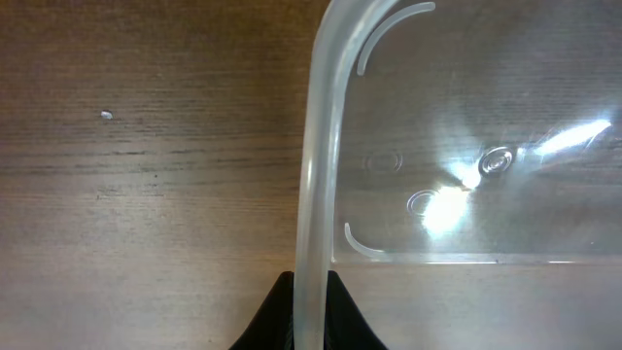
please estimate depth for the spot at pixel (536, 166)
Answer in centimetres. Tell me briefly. From the viewpoint of this photo, the spot at pixel (536, 166) is 16.8 cm away.
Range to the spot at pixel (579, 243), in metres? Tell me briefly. The distance from the camera to the spot at pixel (579, 243) is 0.203 m.
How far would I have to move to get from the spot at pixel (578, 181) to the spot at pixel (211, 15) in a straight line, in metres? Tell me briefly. From the spot at pixel (578, 181) to the spot at pixel (211, 15) it is 0.207 m.
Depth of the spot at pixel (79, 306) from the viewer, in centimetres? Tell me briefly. In this image, the depth of the spot at pixel (79, 306) is roughly 25.1 cm.
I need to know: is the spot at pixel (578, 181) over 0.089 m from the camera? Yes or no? yes
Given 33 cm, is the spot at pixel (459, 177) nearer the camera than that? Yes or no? yes
